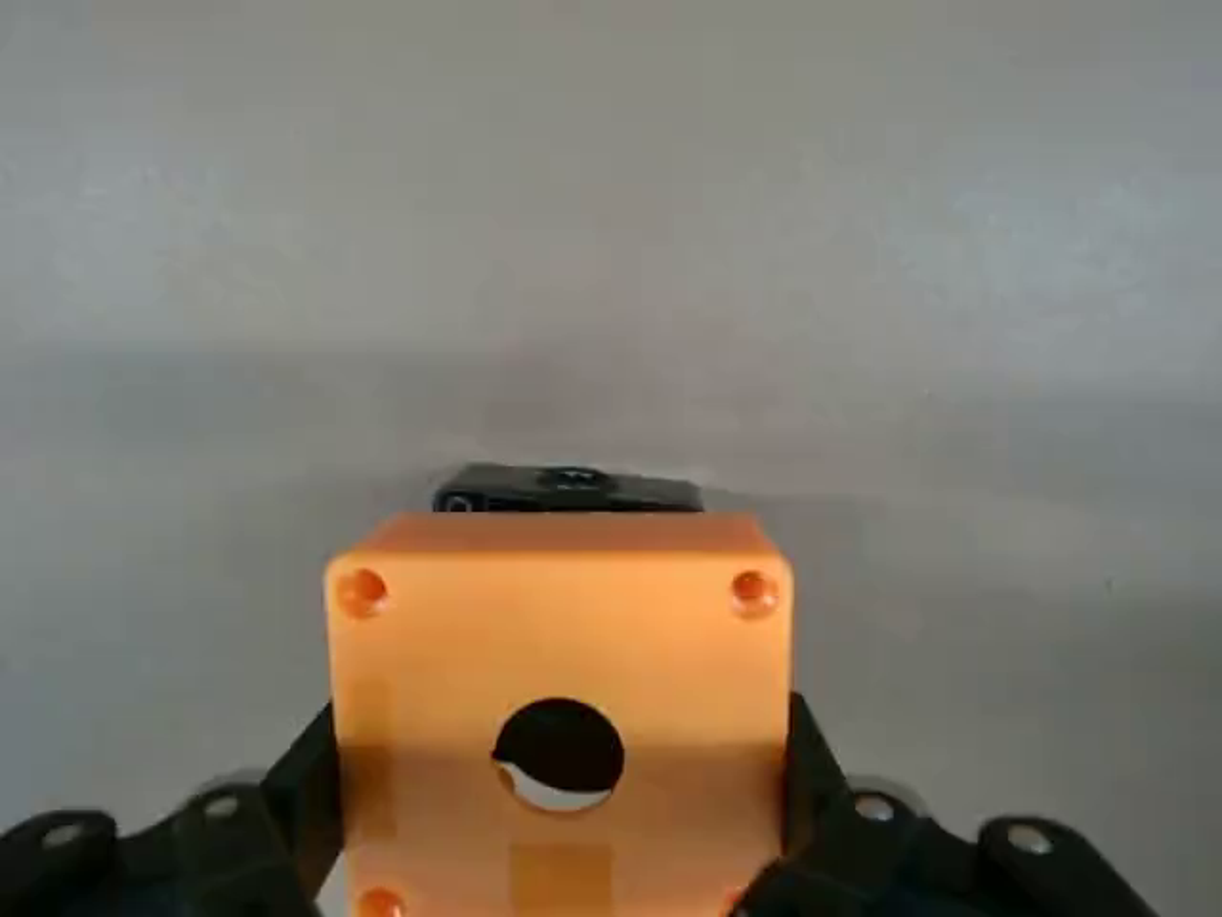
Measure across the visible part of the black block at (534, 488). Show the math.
Actual size ≈ 7.2 cm
Opposite edges: (440, 488), (697, 488)
Size in the image = 697 - 440 = 257 px
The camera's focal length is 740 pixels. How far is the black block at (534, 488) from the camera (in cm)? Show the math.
Distance from the camera = focal length · actual size / size in the image = 740 · 7.2 / 257 = 20.7 cm
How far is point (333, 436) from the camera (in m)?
0.216
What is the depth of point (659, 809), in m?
0.123
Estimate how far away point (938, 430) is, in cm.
21.2
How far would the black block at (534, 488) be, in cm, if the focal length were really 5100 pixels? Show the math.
Distance from the camera = focal length · actual size / size in the image = 5100 · 7.2 / 257 = 142.9 cm
